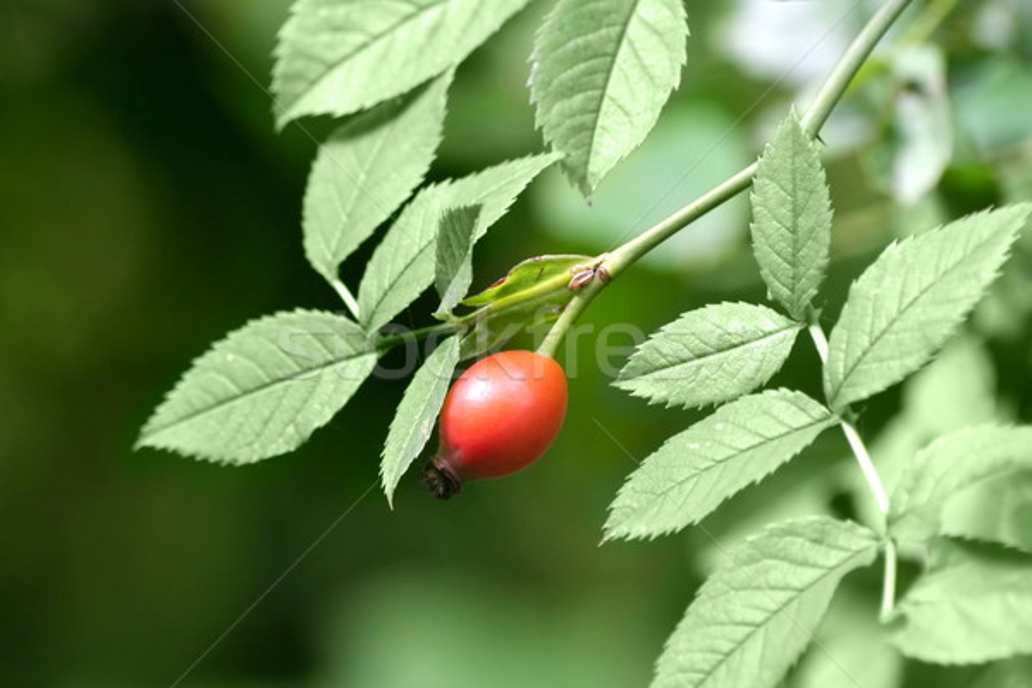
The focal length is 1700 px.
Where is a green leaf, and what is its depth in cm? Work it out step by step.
Pixel: (262, 389)
Edges: (138, 446), (365, 337)
Span in pixels = sqrt((365 - 138)^2 + (446 - 337)^2) = 252 px
Actual span: about 2.8 cm
Depth = focal length * actual span / span in pixels = 1700 * 2.8 / 252 = 18.9 cm
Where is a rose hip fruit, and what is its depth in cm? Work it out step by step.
Pixel: (497, 420)
Edges: (430, 489), (552, 360)
Span in pixels = sqrt((552 - 430)^2 + (489 - 360)^2) = 178 px
Actual span: about 1.9 cm
Depth = focal length * actual span / span in pixels = 1700 * 1.9 / 178 = 18.1 cm
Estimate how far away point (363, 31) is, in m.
0.204
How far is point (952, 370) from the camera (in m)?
0.241
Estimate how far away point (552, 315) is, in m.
0.183
